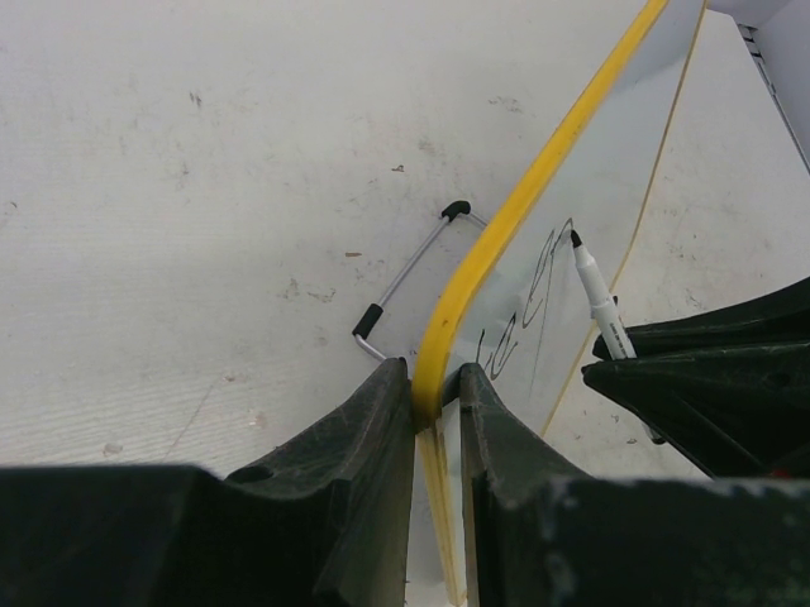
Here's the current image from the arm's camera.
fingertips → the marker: 0.111 m
